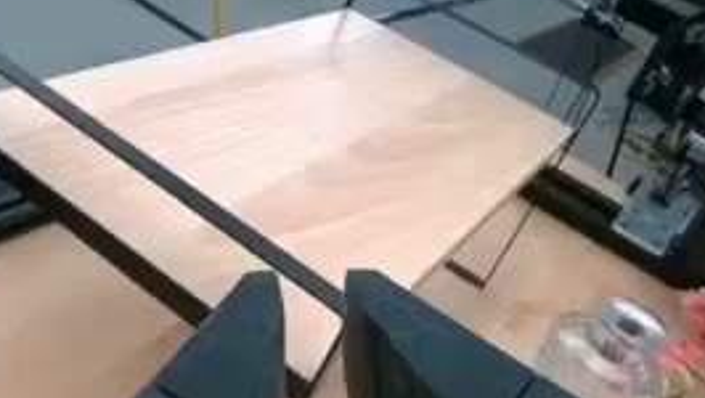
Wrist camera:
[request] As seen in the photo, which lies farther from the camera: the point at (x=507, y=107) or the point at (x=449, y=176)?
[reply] The point at (x=507, y=107)
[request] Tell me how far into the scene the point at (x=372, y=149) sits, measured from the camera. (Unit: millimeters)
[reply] 470 mm
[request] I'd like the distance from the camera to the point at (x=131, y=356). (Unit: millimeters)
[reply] 479 mm
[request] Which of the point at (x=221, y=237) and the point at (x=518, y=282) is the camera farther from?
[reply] The point at (x=518, y=282)
